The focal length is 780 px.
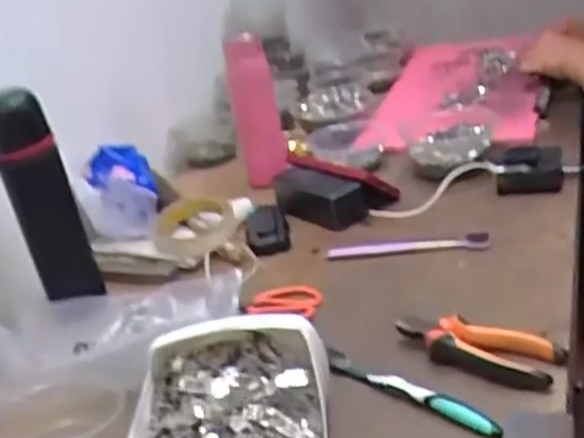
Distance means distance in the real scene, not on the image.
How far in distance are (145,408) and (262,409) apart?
10.1 cm

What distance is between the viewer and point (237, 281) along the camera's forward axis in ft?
2.759

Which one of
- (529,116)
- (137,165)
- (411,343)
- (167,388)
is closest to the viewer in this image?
(167,388)

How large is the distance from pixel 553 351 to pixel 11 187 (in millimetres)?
560

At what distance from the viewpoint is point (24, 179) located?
2.750 ft

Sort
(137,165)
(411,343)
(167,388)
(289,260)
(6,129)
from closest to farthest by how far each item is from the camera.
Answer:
1. (167,388)
2. (411,343)
3. (6,129)
4. (289,260)
5. (137,165)

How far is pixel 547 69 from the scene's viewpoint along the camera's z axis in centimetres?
122.7

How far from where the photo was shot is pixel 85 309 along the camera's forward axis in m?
0.866

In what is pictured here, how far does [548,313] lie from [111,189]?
0.554m

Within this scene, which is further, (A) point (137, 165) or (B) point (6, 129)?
(A) point (137, 165)

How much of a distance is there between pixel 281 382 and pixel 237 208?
480 millimetres

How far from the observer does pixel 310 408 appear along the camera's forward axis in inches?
23.39

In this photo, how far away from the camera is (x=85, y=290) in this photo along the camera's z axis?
873 millimetres

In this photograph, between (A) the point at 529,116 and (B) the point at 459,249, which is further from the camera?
(A) the point at 529,116

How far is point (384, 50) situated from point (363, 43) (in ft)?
0.353

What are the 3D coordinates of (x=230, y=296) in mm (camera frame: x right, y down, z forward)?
(-65, 81, 830)

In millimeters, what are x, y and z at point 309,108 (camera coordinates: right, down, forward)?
(27, -177, 1258)

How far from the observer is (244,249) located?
939 mm

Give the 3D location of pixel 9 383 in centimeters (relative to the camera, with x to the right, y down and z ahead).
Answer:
(-25.4, 14.8, 71.6)

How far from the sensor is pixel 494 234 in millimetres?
862

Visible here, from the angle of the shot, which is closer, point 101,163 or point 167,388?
point 167,388

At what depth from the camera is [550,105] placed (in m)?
1.190

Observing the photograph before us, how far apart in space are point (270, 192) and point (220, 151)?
230mm
